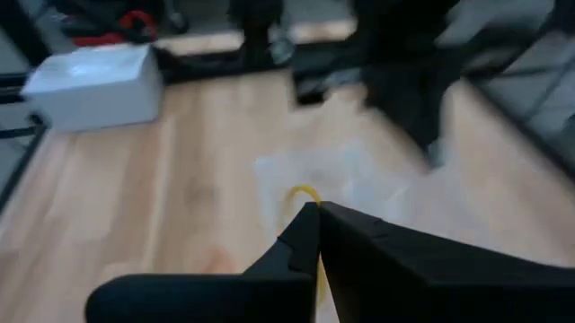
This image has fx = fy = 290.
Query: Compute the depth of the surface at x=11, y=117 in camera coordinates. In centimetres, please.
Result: 49.1 cm.
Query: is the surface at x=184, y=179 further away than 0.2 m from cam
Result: Yes.
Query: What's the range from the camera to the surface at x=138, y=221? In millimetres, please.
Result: 354 mm.
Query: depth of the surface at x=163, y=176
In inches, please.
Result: 15.7 in.
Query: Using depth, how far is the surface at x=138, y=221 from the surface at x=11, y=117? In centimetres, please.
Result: 35.3 cm.
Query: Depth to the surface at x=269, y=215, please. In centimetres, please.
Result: 35.6 cm.
